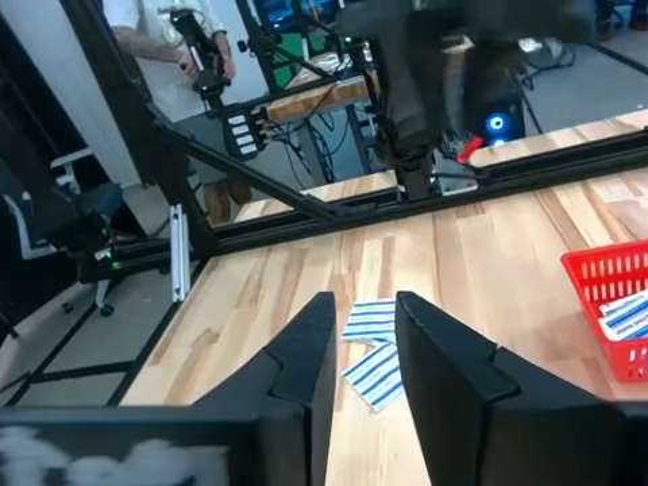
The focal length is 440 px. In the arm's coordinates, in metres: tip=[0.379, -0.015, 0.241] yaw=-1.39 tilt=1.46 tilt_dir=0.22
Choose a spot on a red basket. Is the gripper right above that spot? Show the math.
Red basket: pixel (614, 270)
Going straight down, the gripper lands: below the image
Error right in the image ≈ 0.184 m
Error up in the image ≈ 0.247 m
Image right, in the arm's axes = (cos(yaw), sin(yaw)) = (cos(-1.39), sin(-1.39)) = (0.180, -0.984)
Image up, in the arm's axes = (-sin(yaw), cos(yaw)) = (0.984, 0.180)
Move = error right × image right + error up × image up = 0.184 × (0.180, -0.984) + 0.247 × (0.984, 0.180) = (0.276, -0.137) m
New position = tip + move = (0.379, -0.015) + (0.276, -0.137) = (0.655, -0.152) m
Distance to move = √(0.276² + (-0.137)²) = 0.308 m
Lined up (within 0.02 m)? 0.308 ≥ 0.02, so no
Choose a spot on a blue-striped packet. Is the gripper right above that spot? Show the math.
Blue-striped packet: pixel (371, 375)
Going straight down, the gripper lands: below the image
Error right in the image ≈ -0.054 m
Error up in the image ≈ 0.227 m
Image right, in the arm's axes = (cos(yaw), sin(yaw)) = (cos(-1.39), sin(-1.39)) = (0.180, -0.984)
Image up, in the arm's axes = (-sin(yaw), cos(yaw)) = (0.984, 0.180)
Move = error right × image right + error up × image up = -0.054 × (0.180, -0.984) + 0.227 × (0.984, 0.180) = (0.214, 0.094) m
New position = tip + move = (0.379, -0.015) + (0.214, 0.094) = (0.593, 0.079) m
Distance to move = √(0.214² + 0.094²) = 0.234 m
Lined up (within 0.02 m)? 0.234 ≥ 0.02, so no
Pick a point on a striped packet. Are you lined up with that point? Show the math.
Striped packet: pixel (369, 328)
Going straight down, the gripper lands: below the image
Error right in the image ≈ -0.051 m
Error up in the image ≈ 0.295 m
Image right, in the arm's axes = (cos(yaw), sin(yaw)) = (cos(-1.39), sin(-1.39)) = (0.180, -0.984)
Image up, in the arm's axes = (-sin(yaw), cos(yaw)) = (0.984, 0.180)
Move = error right × image right + error up × image up = -0.051 × (0.180, -0.984) + 0.295 × (0.984, 0.180) = (0.281, 0.103) m
New position = tip + move = (0.379, -0.015) + (0.281, 0.103) = (0.660, 0.088) m
Distance to move = √(0.281² + 0.103²) = 0.299 m
Lined up (within 0.02 m)? 0.299 ≥ 0.02, so no
